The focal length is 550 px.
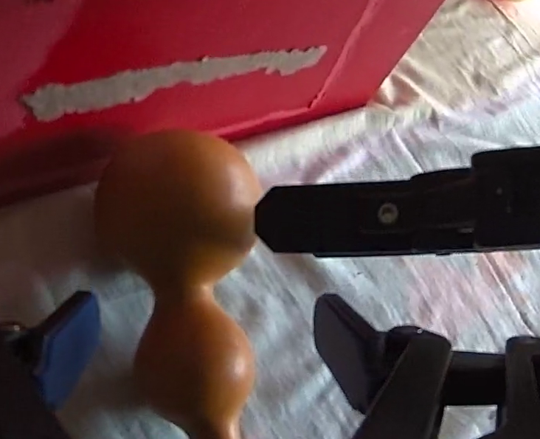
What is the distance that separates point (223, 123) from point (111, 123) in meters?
0.058

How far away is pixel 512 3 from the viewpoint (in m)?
0.443

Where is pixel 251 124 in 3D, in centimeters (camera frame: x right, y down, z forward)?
(-0.8, -4.2, 24.3)

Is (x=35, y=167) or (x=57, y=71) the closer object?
(x=57, y=71)

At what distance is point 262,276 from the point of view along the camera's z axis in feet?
0.749

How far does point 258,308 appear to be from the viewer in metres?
0.221

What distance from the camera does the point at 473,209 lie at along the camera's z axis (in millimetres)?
104

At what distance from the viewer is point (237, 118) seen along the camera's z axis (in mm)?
232

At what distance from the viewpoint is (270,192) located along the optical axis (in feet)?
0.501

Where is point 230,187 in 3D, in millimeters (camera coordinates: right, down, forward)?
(-12, -9, 162)

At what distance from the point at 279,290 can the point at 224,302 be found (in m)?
0.025

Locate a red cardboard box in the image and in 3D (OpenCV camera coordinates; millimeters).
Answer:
[80, 34], at (-51, -50, 136)

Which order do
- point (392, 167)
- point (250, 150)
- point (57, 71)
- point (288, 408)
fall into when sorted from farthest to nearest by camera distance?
1. point (392, 167)
2. point (250, 150)
3. point (288, 408)
4. point (57, 71)

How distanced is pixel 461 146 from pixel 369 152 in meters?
0.071

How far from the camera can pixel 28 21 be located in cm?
12.2

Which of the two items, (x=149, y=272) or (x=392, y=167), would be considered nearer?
(x=149, y=272)

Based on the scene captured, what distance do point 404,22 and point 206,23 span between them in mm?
110

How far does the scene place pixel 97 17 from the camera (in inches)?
5.29

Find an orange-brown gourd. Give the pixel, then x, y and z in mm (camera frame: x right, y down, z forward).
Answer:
(184, 240), at (-25, 6, 157)
